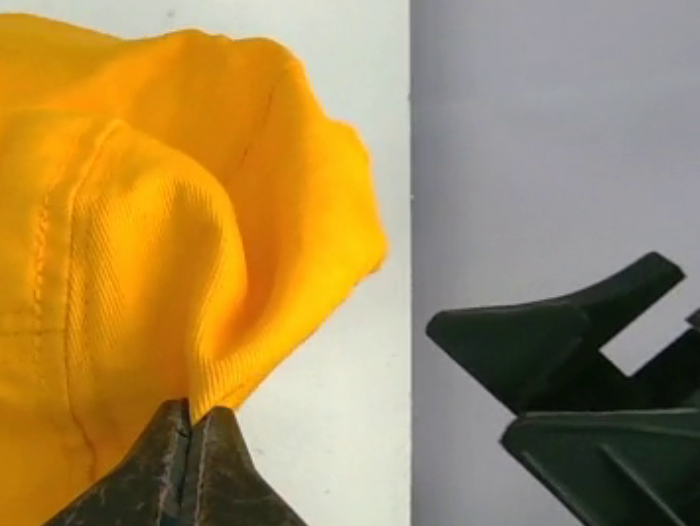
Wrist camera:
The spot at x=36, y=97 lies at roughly 19.5 cm from the camera.
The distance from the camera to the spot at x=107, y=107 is 19.5 cm.
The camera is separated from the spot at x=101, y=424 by 15.3 cm.
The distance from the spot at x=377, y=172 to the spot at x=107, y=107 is 58.6 cm.
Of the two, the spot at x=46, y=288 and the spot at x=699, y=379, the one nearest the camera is the spot at x=46, y=288.
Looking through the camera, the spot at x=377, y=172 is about 77.3 cm away.
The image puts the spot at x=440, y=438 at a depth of 86.7 cm.
